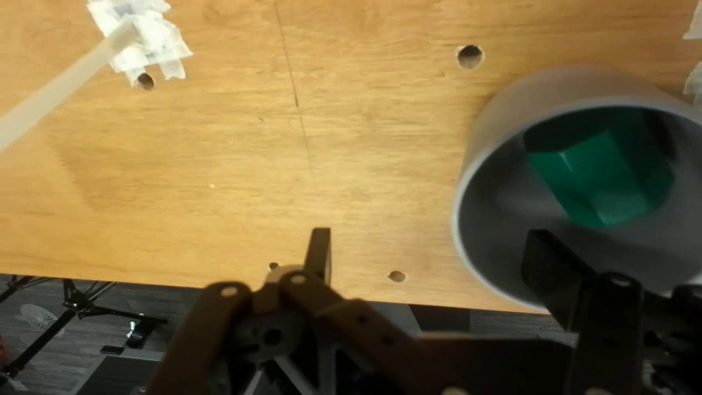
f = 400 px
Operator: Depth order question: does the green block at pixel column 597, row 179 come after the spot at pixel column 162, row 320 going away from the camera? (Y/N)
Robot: N
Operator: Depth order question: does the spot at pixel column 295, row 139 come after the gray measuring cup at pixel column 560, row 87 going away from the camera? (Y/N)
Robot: Y
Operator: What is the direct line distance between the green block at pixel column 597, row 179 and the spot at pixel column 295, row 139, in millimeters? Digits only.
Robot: 134
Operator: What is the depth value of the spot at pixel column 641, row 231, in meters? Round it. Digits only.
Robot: 0.16
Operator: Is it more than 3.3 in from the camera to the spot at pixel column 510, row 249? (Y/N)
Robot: Y
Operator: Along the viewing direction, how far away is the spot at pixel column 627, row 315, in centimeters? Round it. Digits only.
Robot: 9
